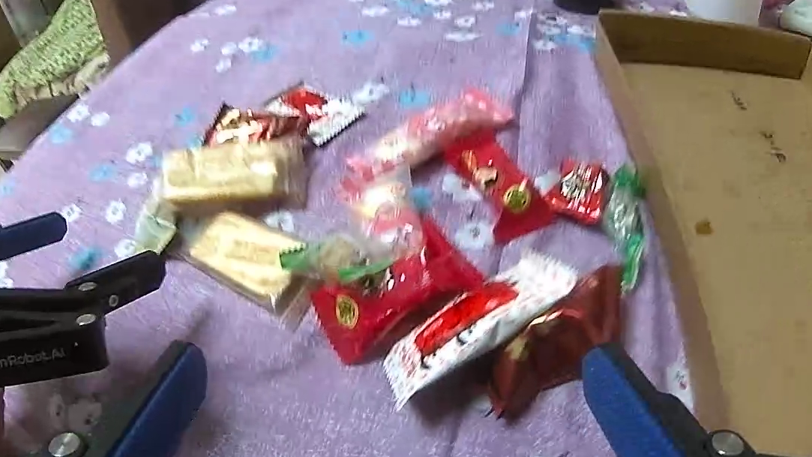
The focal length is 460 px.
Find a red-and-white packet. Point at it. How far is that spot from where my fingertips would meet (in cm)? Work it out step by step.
Where the fingertips would meet: pixel (398, 337), depth ≈ 12.9 cm
Red-and-white packet: pixel (480, 320), depth ≈ 15.8 cm
Ahead = object depth − fingertip depth = 15.8 − 12.9 = 2.9 cm
Right of the fingertips ≈ 2.9 cm
Down from the fingertips ≈ 0.2 cm
Total distance = √(ahead² + right² + down²) = √(2.9² + 2.9² + 0.2²) = 4.1 cm
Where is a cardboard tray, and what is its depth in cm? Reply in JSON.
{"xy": [755, 100], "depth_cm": 25.0}
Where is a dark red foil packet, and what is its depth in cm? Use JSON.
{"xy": [475, 157], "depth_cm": 24.1}
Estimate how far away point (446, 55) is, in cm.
33.5
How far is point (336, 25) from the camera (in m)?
0.403
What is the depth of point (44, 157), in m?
0.333
